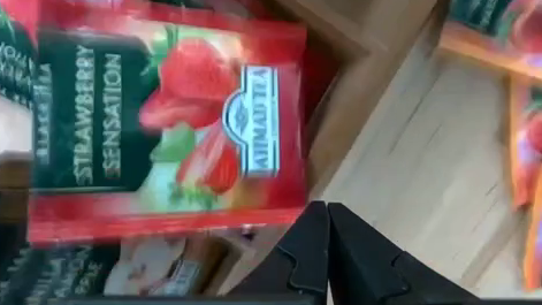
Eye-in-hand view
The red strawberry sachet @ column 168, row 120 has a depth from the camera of 108 mm.
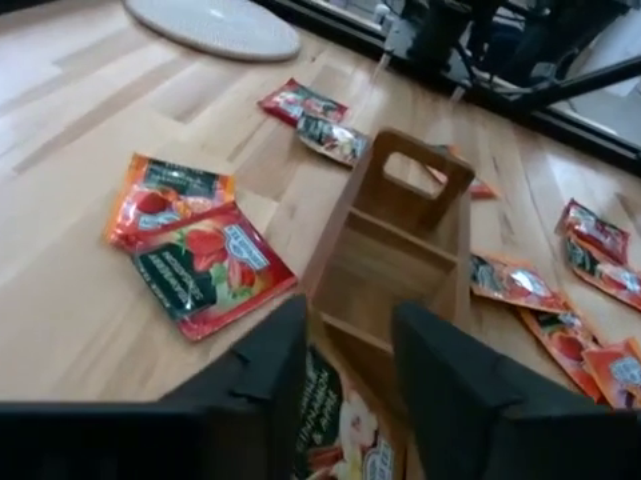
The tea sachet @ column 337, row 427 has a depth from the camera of 147 mm.
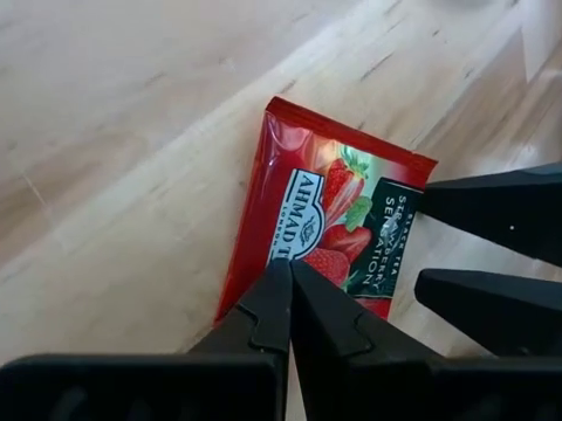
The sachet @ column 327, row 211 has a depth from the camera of 111 mm.
